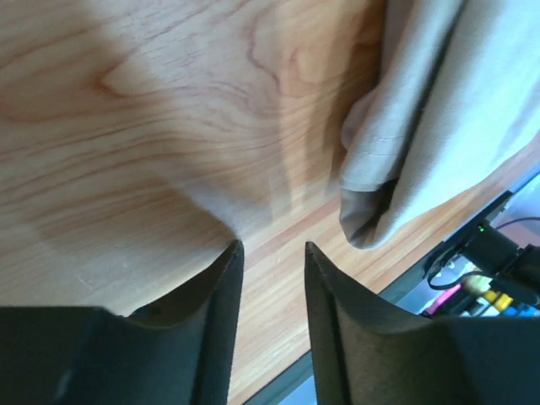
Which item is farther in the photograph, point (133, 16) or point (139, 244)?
point (139, 244)

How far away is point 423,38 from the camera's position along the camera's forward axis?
9.6cm

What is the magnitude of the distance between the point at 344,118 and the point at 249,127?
0.05m

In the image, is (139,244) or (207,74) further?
(139,244)

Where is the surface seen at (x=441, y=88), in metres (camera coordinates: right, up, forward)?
(0.055, 0.039, 0.108)

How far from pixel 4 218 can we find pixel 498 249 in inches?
21.96

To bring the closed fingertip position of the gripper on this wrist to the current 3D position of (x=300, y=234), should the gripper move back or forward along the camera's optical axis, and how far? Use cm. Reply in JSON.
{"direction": "forward", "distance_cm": 3.5}

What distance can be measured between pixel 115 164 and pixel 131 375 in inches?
2.45

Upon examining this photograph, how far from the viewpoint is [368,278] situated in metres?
0.34

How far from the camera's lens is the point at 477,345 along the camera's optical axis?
1.24 inches

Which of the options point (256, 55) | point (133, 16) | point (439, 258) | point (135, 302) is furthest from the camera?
point (439, 258)

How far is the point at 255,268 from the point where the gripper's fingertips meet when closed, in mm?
33

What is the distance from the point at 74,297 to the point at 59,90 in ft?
0.24

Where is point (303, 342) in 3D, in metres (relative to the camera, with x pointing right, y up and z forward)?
(0.029, -0.147, 0.349)

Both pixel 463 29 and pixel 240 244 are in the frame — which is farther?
pixel 240 244

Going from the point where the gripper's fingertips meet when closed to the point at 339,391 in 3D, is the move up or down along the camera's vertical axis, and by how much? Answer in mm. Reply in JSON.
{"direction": "down", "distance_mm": 20}

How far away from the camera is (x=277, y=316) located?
247 millimetres

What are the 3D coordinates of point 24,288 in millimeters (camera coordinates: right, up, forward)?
(-75, -25, 96)

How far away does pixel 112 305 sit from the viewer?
12.5 centimetres

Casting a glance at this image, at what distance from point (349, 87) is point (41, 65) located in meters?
0.10

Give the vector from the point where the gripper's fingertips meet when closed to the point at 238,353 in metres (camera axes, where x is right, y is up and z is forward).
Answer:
(-0.027, -0.091, 0.097)

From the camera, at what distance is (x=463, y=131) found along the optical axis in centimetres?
12.4

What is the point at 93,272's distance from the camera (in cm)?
10.9

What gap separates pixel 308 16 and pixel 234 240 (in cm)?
9.1

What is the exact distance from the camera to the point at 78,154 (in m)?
0.08

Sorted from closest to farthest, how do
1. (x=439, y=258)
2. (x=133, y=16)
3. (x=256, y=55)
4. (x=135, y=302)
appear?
(x=133, y=16)
(x=256, y=55)
(x=135, y=302)
(x=439, y=258)

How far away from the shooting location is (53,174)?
81 millimetres
